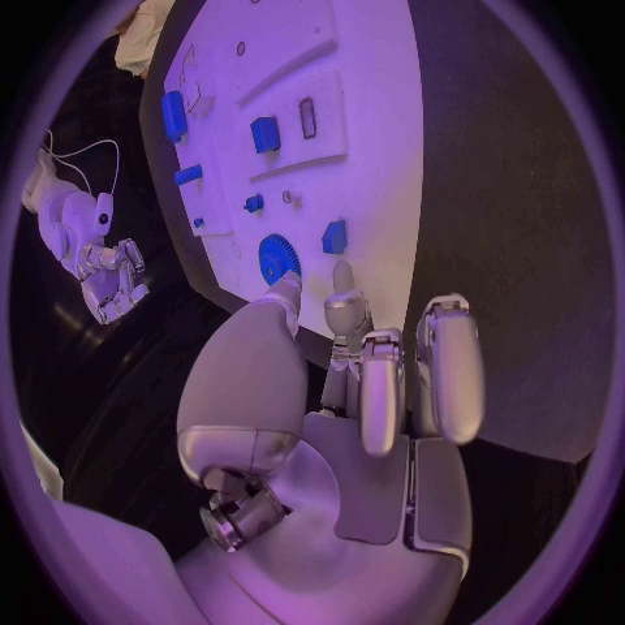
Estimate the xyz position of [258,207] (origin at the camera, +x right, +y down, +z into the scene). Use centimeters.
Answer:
(-6.2, -9.2, 17.4)

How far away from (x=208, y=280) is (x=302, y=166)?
0.36 m

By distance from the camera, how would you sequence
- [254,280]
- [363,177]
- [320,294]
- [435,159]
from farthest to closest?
1. [254,280]
2. [320,294]
3. [363,177]
4. [435,159]

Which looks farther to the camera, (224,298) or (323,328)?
(224,298)

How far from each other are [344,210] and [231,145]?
14.7cm

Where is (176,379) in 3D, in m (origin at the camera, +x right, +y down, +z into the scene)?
(-0.610, 0.234, 0.615)

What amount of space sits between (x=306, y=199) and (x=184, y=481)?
26.56 inches

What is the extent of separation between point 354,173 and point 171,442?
30.65 inches

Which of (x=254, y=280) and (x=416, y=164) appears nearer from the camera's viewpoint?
(x=416, y=164)

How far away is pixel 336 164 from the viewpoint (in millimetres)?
117

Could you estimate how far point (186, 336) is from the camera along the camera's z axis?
2.592ft

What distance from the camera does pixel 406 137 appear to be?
0.270ft

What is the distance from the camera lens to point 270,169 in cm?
14.1

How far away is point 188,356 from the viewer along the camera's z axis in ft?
2.30

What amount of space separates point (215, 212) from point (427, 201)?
0.26 meters

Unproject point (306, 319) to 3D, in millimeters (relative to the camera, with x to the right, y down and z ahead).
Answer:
(-11, 7, 232)

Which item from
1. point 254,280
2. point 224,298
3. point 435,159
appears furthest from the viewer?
point 224,298

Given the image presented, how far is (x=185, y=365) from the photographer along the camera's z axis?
66.5 cm

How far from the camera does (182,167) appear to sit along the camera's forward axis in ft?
0.73

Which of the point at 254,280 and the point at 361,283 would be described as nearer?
the point at 361,283

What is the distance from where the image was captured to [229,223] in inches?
8.73

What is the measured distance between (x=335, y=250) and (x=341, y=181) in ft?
0.15

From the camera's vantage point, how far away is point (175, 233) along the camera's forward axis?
407 millimetres
